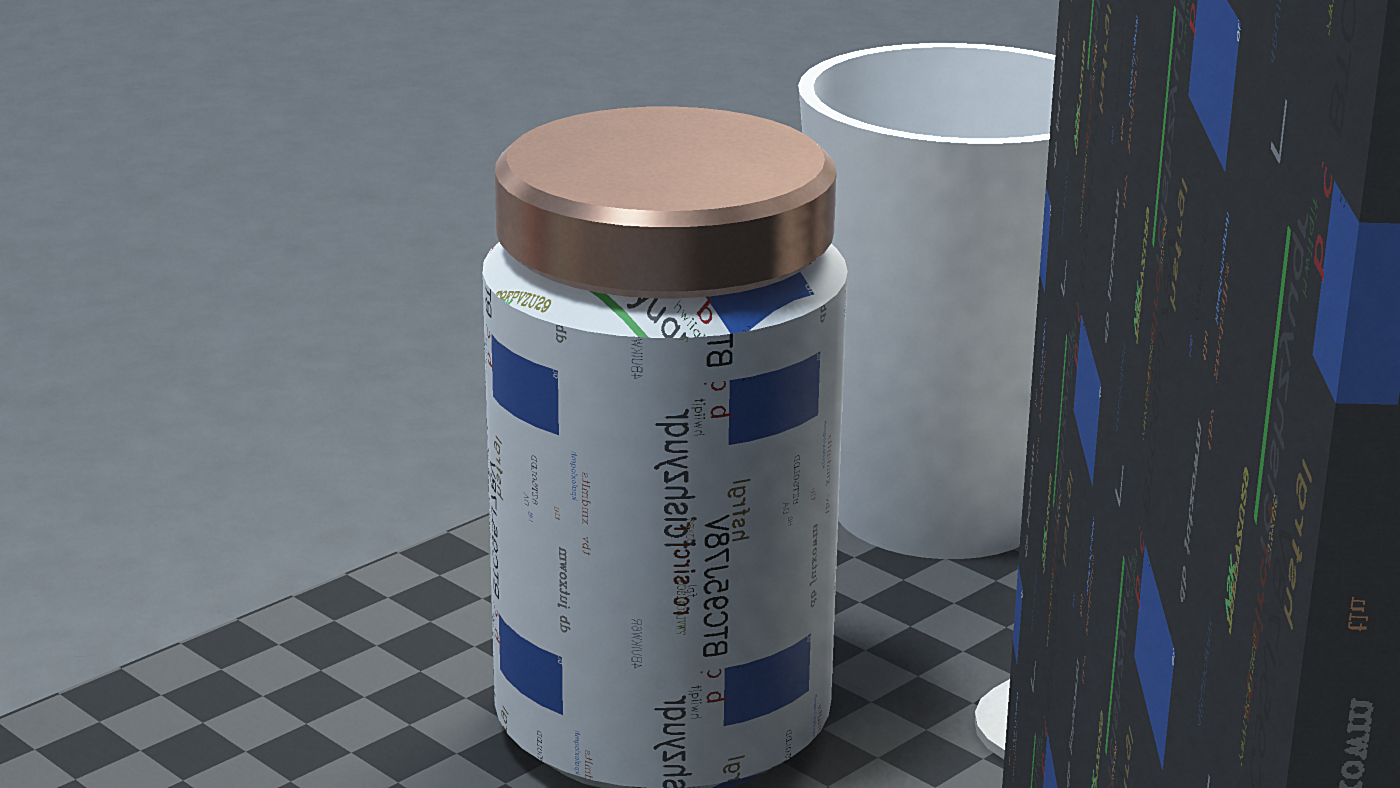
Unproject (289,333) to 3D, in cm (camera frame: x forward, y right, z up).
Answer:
(302.7, -50.3, 7.4)

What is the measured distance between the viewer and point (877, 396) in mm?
508

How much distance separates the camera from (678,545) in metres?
0.41

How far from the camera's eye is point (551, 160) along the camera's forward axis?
1.357 feet

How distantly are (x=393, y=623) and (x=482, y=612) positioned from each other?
1.8 centimetres

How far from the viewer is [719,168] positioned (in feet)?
1.35

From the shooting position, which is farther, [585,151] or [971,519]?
[971,519]

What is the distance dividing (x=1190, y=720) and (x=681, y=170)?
18.3cm

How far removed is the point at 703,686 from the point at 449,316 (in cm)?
267.9

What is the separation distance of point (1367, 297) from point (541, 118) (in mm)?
3649

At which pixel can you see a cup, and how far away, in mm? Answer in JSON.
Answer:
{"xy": [936, 284], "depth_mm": 490}

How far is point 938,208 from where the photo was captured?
481 mm

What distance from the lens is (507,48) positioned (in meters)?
4.14

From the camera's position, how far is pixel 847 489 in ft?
1.73

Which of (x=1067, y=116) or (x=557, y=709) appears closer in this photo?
(x=1067, y=116)

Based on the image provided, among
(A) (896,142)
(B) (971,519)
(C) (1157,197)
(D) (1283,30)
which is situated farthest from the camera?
(B) (971,519)

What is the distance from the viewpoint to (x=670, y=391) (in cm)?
40.0

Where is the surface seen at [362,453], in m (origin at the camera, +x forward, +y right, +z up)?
(2.724, -0.372, -0.066)
